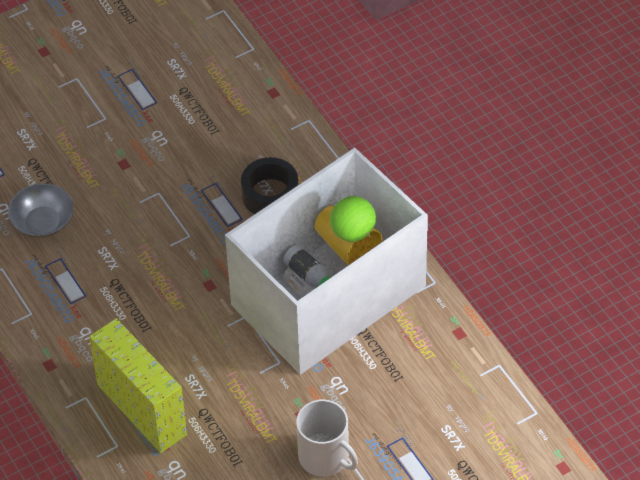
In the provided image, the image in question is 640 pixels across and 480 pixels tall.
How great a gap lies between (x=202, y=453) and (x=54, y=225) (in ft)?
1.902

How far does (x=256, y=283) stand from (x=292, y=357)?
0.160 m

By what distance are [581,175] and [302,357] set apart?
151.0cm

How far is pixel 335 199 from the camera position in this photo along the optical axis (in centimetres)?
452.3

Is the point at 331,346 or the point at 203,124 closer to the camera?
the point at 331,346

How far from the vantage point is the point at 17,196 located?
15.235ft

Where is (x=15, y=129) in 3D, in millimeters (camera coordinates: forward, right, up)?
(4784, -591, 214)

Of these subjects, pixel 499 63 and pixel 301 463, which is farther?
pixel 499 63

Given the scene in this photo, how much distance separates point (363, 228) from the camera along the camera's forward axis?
4.371 m

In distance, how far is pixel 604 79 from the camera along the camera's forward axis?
5889 mm

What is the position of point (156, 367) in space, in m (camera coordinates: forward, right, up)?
(4.265, -0.283, -0.221)

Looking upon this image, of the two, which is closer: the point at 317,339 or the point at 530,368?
the point at 317,339

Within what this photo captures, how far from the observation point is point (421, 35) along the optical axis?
5.982 m

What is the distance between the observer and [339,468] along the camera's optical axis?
431.0 cm

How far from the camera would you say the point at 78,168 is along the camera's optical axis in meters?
4.725

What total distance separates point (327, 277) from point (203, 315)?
0.247 m

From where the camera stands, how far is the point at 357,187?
453.3 cm
